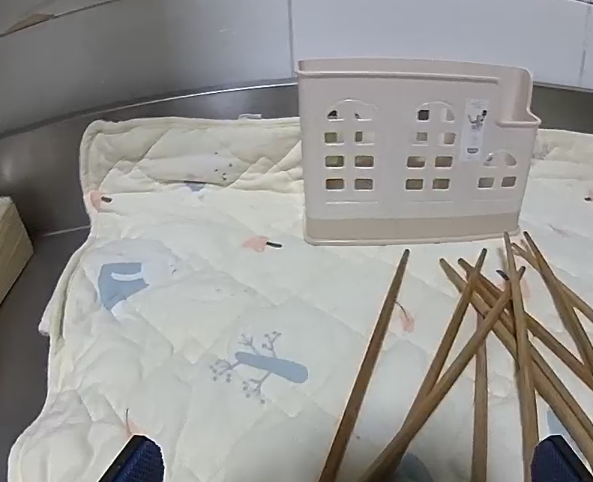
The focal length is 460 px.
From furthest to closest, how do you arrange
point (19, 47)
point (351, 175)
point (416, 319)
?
point (19, 47) → point (351, 175) → point (416, 319)

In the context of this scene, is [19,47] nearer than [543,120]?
Yes

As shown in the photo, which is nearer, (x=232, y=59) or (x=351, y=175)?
(x=351, y=175)

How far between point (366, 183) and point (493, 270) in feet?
0.39

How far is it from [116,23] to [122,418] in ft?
1.18

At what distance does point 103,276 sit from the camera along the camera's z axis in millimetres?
340

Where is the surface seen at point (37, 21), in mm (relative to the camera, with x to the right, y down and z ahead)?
(-265, -230, 376)

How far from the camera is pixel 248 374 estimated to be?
0.868ft

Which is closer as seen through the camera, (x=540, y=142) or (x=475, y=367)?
(x=475, y=367)

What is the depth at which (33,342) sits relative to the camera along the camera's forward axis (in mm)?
316

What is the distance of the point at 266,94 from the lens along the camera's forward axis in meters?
0.42

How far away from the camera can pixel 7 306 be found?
36.1 centimetres

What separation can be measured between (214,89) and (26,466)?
13.70 inches

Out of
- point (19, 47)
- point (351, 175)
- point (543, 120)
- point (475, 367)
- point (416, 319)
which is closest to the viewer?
point (475, 367)

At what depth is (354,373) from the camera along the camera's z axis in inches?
10.25

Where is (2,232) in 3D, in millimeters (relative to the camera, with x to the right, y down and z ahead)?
(-283, -19, 380)

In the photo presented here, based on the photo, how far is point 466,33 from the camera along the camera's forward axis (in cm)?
42.2

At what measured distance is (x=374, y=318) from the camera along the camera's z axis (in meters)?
0.30

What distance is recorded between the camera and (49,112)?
42.8cm

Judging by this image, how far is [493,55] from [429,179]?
20.5cm

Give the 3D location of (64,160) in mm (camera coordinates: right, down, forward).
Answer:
(-238, -89, 428)

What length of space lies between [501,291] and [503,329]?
0.130 ft

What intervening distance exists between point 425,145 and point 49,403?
31.7 cm
